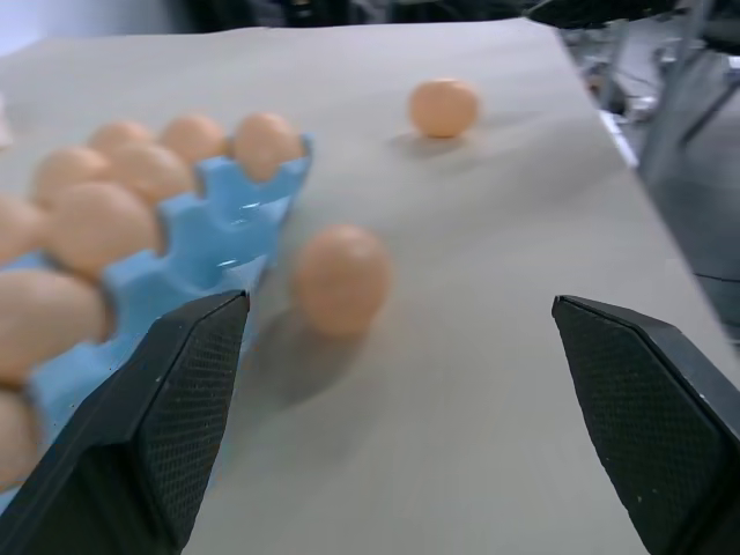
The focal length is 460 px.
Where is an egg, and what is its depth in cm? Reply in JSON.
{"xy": [342, 266], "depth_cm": 17.8}
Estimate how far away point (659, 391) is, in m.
0.067
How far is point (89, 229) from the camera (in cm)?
19.2
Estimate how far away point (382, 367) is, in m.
0.173
